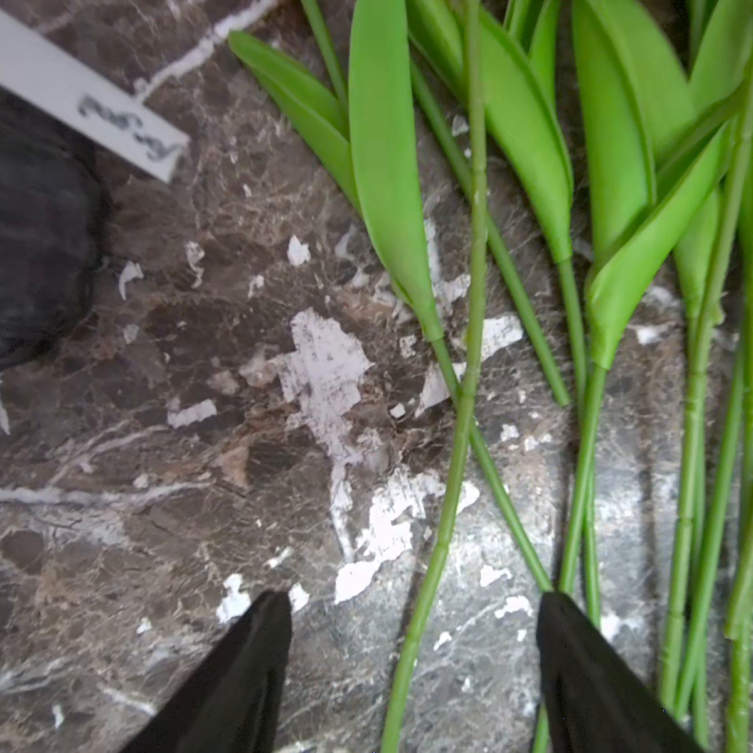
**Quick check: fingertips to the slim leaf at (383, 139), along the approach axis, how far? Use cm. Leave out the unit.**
8.3

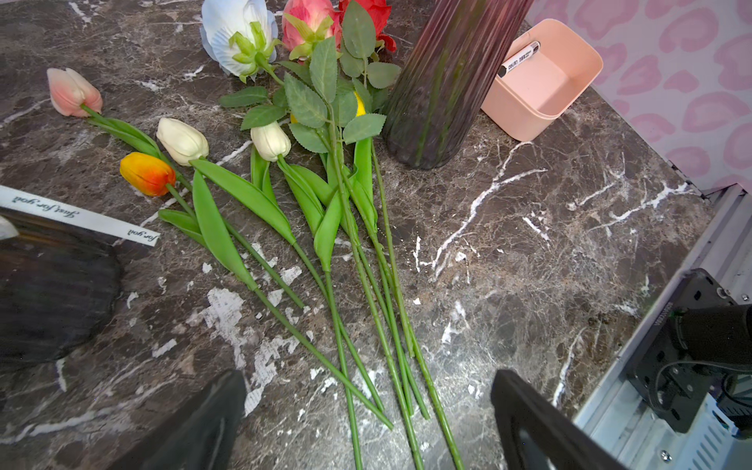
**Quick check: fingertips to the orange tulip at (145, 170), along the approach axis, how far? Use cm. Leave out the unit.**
17.4

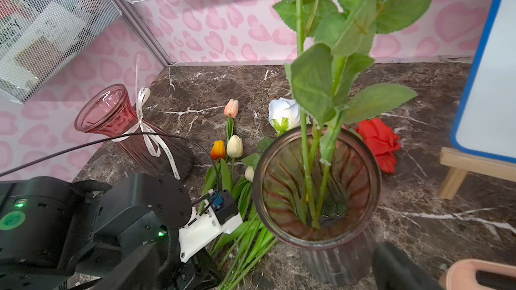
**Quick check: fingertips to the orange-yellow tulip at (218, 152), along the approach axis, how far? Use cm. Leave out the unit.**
35.3

